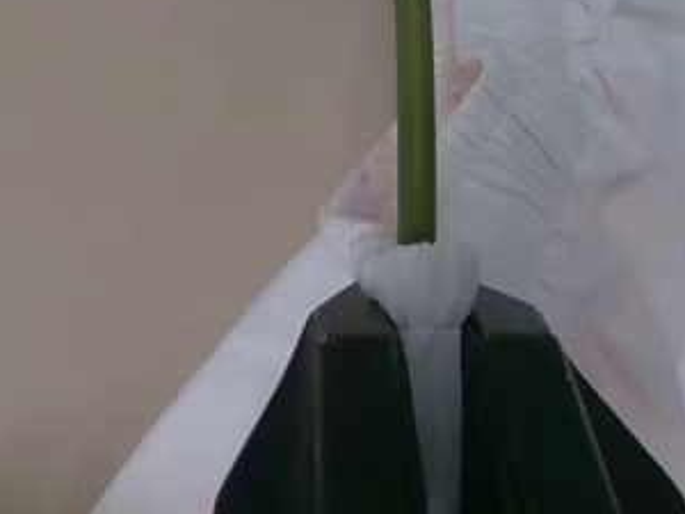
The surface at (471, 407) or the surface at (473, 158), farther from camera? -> the surface at (473, 158)
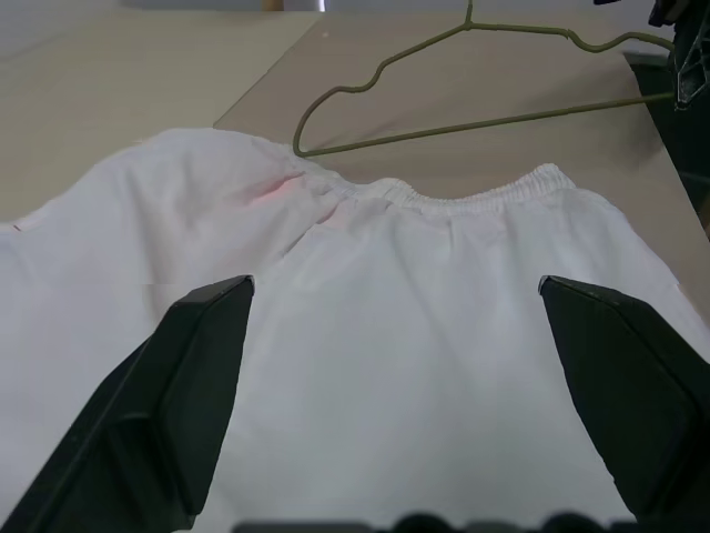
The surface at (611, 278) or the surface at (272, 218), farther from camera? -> the surface at (272, 218)
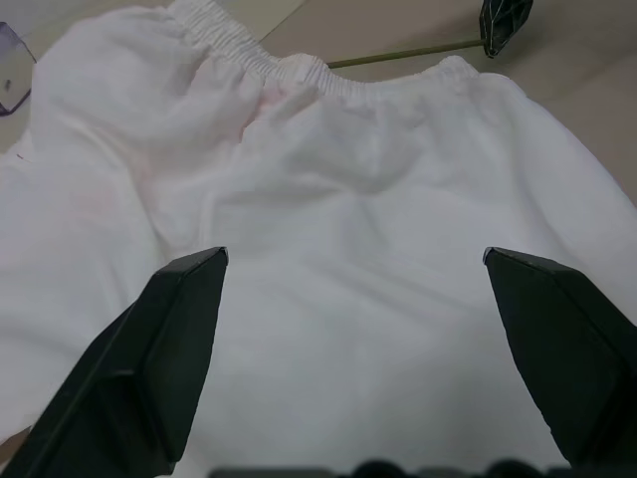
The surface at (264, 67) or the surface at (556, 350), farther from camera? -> the surface at (264, 67)
